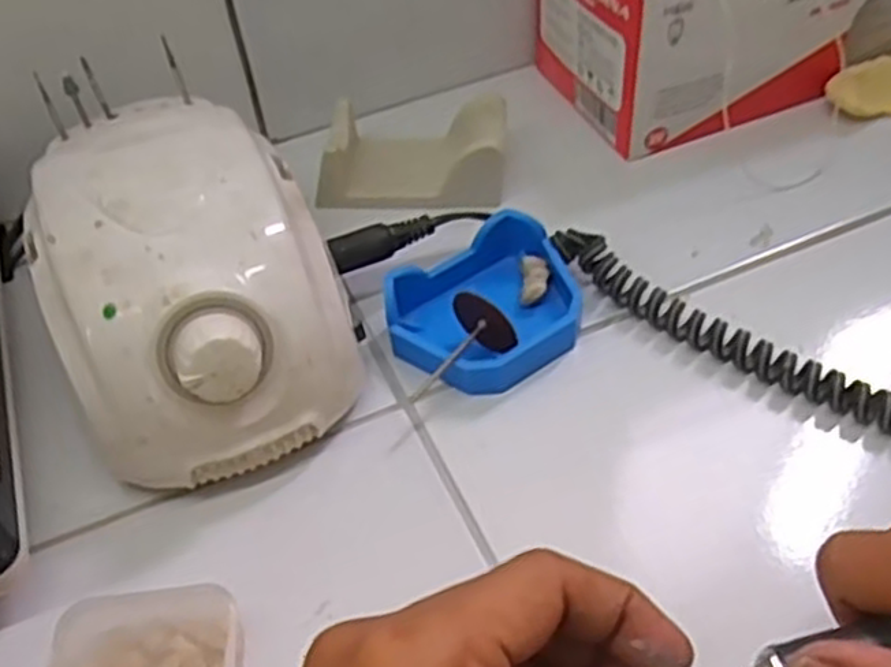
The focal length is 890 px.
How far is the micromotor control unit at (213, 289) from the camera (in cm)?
34.3
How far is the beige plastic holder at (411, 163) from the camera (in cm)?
42.3
